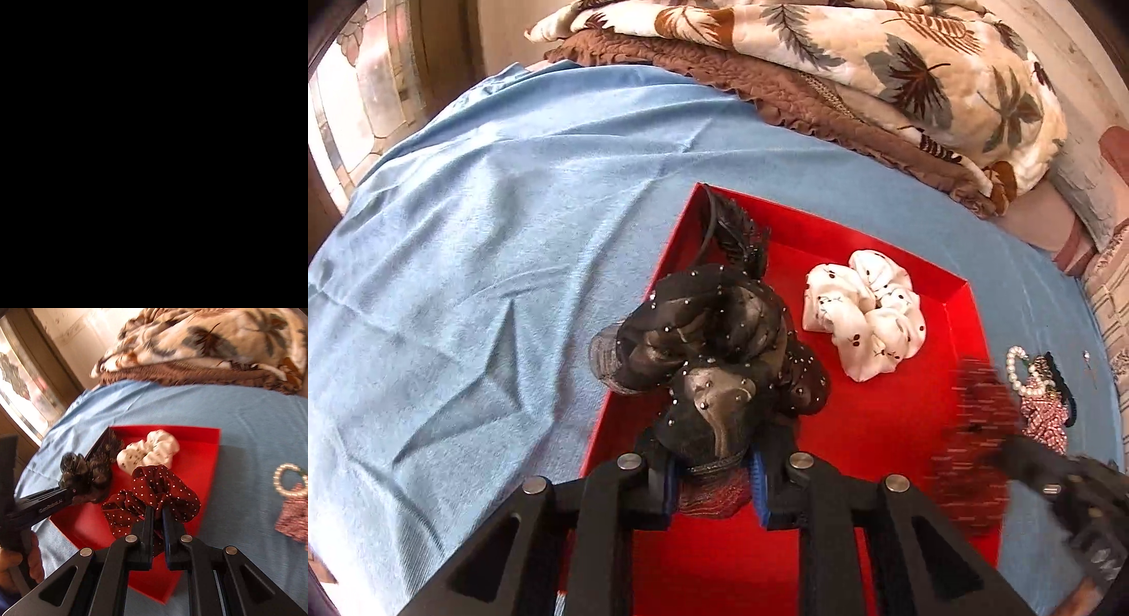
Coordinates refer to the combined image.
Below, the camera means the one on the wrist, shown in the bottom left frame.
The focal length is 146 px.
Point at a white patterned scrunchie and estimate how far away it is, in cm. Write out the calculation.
Location: (150, 450)
Edges: (116, 457), (179, 446)
Span in pixels = √((179 − 116)² + (457 − 446)²) = 64 px
Actual span ≈ 10.0 cm
Distance from the camera = focal length × actual span ÷ span in pixels = 146 × 10.0 ÷ 64 = 22.8 cm
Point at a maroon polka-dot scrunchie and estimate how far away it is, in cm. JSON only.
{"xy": [158, 488], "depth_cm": 13.2}
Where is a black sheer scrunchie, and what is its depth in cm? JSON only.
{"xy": [82, 474], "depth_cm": 19.8}
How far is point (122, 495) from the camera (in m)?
0.140
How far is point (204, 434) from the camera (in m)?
0.216
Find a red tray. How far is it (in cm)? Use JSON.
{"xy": [205, 450], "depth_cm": 22.1}
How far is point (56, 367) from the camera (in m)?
0.693
